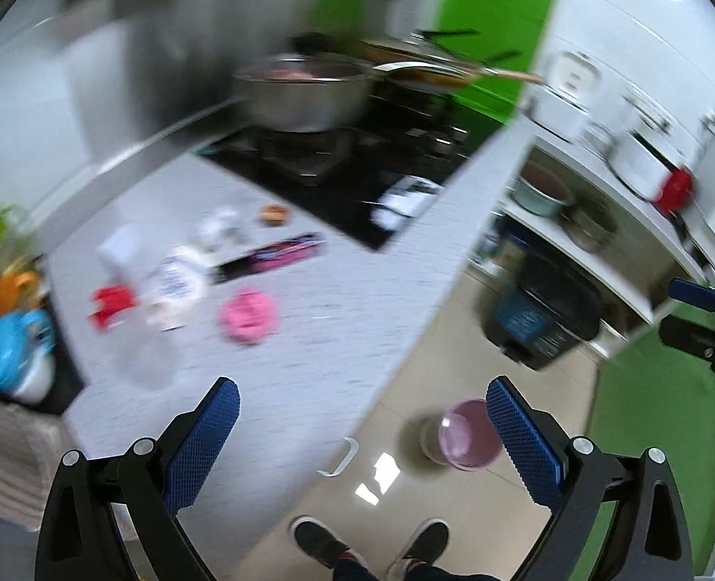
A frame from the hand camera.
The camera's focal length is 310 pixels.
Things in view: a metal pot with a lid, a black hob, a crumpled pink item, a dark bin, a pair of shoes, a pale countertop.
Operator: Tell me whether the grey counter seen at (340, 338) is closer to the camera than the surface at (449, 67). Return a boolean.
Robot: True
Operator: At what distance from the camera does the steel pot seen at (305, 96) appear?
Robot: About 0.340 metres
Operator: What distance is there between the point seen at (110, 304) and the pink-lined bin seen at (467, 432)?
Robot: About 0.991 metres
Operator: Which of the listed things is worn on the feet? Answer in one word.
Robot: Shoes
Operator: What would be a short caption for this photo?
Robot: Gripper above a cluttered kitchen counter
Operator: What's the camera depth reading for the point seen at (110, 304)?
Robot: About 0.248 metres
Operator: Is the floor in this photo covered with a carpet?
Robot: No, it's shiny tile
